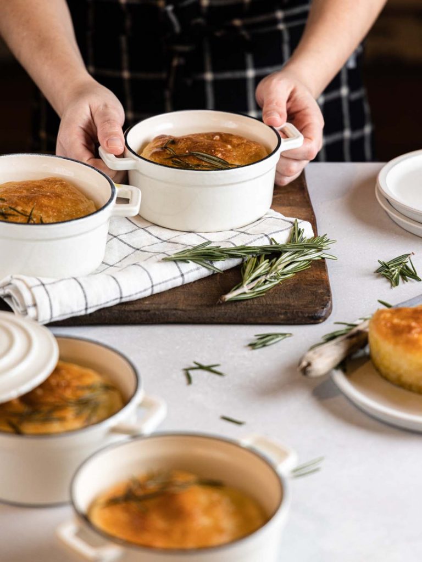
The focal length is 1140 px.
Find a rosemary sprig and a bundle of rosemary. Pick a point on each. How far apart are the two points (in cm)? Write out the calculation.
Rosemary sprig: pixel (243, 252), depth ~ 81.6 cm
Bundle of rosemary: pixel (261, 260), depth ~ 80.9 cm
Difference across the image ~ 1.4 cm
Depth difference = 81.6 - 80.9 = 0.7 cm
Distance = sqrt(difference across the image**2 + depth difference**2) = sqrt(1.4**2 + 0.7**2) = 1.6 cm
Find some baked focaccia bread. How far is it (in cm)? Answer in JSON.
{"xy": [176, 511], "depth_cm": 56.5}
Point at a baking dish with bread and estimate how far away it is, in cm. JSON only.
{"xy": [203, 168], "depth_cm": 84.2}
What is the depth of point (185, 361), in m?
0.726
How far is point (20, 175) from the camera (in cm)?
84.1
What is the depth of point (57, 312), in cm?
74.5
